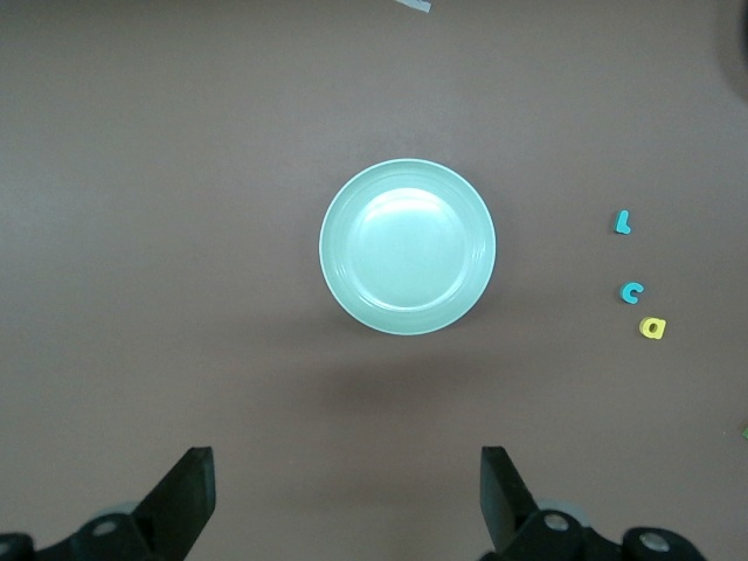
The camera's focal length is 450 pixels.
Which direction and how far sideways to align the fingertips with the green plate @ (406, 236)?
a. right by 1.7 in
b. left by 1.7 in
a

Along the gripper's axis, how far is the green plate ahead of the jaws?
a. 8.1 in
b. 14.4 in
b

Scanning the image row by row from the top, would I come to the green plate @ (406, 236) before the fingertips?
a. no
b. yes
b

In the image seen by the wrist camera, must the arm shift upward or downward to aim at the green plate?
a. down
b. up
b

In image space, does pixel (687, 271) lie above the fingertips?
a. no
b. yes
b

